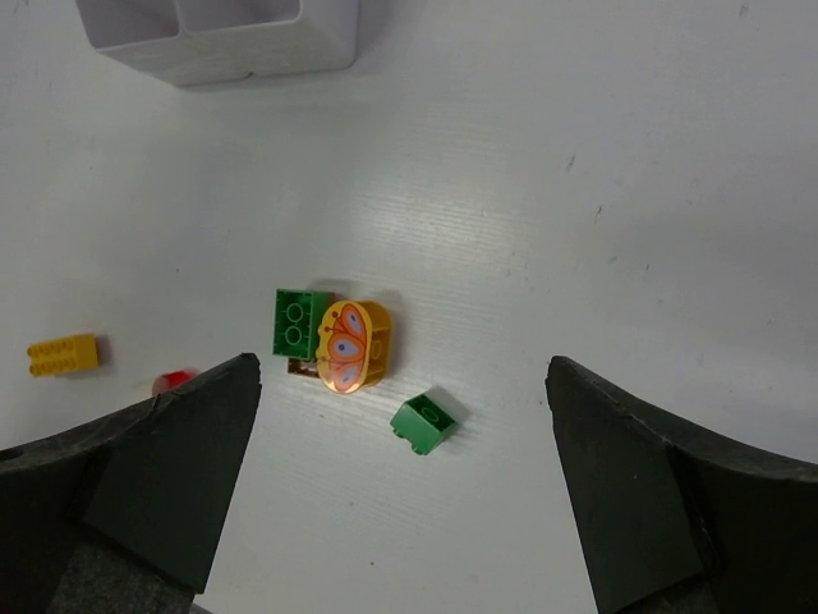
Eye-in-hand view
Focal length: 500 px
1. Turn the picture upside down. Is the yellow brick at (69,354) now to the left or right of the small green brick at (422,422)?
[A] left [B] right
B
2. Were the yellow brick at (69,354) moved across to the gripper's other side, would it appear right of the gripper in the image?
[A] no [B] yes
B
